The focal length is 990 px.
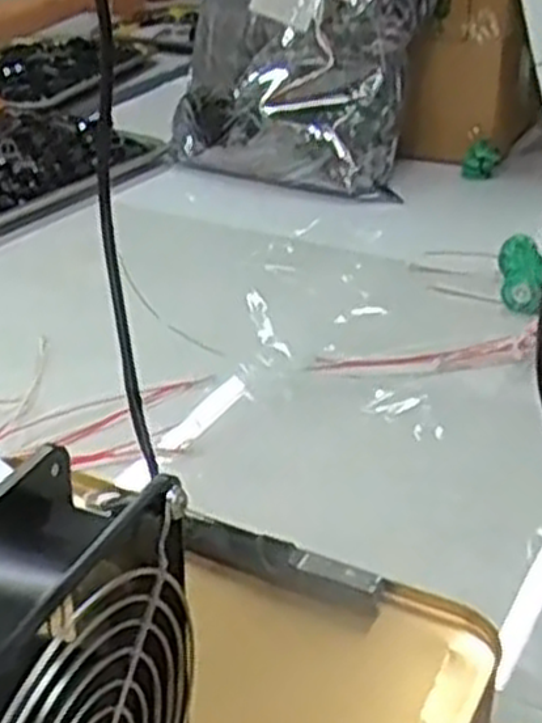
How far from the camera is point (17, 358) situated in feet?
2.170

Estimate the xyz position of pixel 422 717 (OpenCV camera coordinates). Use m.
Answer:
(0.050, 0.118, 0.338)

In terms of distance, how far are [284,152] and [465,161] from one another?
0.180m

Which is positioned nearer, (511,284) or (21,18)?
(511,284)

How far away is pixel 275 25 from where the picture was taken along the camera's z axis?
3.044ft

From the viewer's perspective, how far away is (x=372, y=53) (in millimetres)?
906

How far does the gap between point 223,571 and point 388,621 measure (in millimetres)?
66

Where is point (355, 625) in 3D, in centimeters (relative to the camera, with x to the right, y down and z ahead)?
(3.1, 9.8, 37.5)

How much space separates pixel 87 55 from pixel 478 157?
0.625 m

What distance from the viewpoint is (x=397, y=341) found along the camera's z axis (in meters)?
0.899

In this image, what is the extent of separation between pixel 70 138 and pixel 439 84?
374mm

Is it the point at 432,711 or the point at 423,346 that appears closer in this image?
the point at 432,711

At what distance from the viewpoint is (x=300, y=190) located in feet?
3.081

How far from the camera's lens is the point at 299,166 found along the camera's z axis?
3.075 feet

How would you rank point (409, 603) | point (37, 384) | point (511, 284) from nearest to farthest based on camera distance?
1. point (409, 603)
2. point (37, 384)
3. point (511, 284)

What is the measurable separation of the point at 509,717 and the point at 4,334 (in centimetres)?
42.6

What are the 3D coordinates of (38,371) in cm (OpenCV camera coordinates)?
(-15.2, 0.7, 64.4)

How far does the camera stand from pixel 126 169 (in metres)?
1.026

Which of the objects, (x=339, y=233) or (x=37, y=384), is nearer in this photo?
(x=37, y=384)

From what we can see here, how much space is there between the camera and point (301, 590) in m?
0.383

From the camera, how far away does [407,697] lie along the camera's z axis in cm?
34.7

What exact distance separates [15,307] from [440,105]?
0.504 metres

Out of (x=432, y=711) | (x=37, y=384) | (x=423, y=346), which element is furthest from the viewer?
(x=423, y=346)
